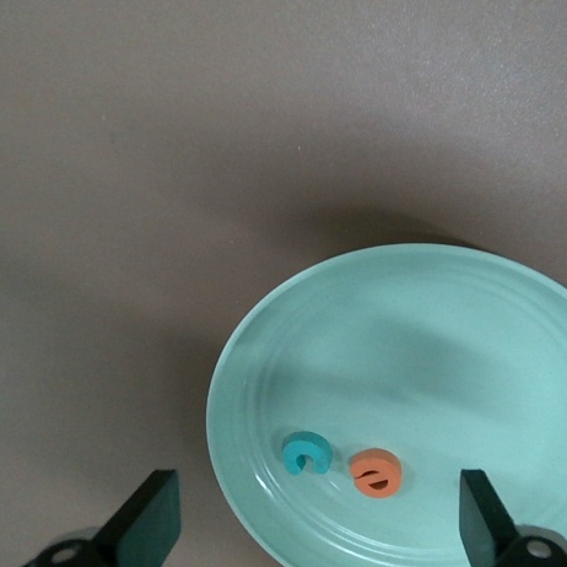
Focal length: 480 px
Question: Where does the green plate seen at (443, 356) sit, left or right, with respect to the gripper?
Answer: Looks like right.

Question: find the forward offset of the green plate from the fingertips along the gripper's pointing direction
Answer: 6.0 centimeters or so.

